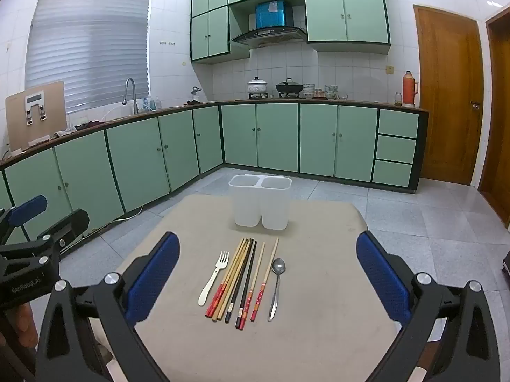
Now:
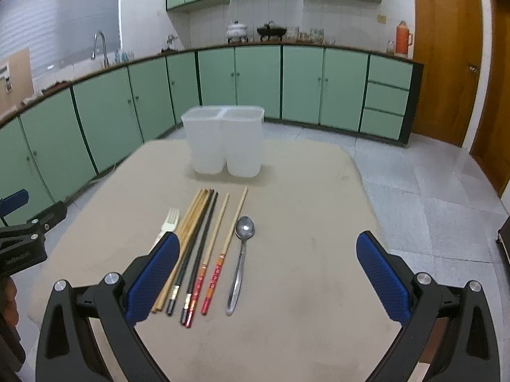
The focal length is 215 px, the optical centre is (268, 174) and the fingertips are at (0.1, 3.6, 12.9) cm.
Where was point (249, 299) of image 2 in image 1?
[283, 311]
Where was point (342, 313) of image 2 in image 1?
[349, 320]
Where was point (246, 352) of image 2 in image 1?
[282, 344]
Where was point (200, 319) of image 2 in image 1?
[249, 324]
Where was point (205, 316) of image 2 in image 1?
[253, 322]
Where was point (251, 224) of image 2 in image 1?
[283, 263]
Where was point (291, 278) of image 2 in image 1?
[313, 298]
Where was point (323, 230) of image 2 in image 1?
[335, 267]
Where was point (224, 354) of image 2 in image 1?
[266, 346]
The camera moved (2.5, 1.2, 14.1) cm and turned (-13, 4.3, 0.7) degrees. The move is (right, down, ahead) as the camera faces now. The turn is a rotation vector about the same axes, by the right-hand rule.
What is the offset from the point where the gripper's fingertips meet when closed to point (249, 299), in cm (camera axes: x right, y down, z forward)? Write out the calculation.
Match in image 1: (283, 311)
Lens distortion: too large to triangulate
Depth ≈ 22.1 cm
Right of the camera ≈ -2.3 cm
Down from the camera ≈ 14.7 cm
Offset = (right, down, depth) - fingertips = (-2.3, 14.7, 22.1) - (0.1, 3.6, 12.9) = (-2.4, 11.1, 9.2) cm
Between the fingers? no
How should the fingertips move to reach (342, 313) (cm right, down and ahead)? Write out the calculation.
Match in image 1: (349, 320)
Lens distortion: too large to triangulate
Depth ≈ 19.9 cm
Right of the camera ≈ 8.5 cm
Down from the camera ≈ 16.0 cm
Offset = (right, down, depth) - fingertips = (8.5, 16.0, 19.9) - (0.1, 3.6, 12.9) = (8.4, 12.4, 7.0) cm
Between the fingers? no
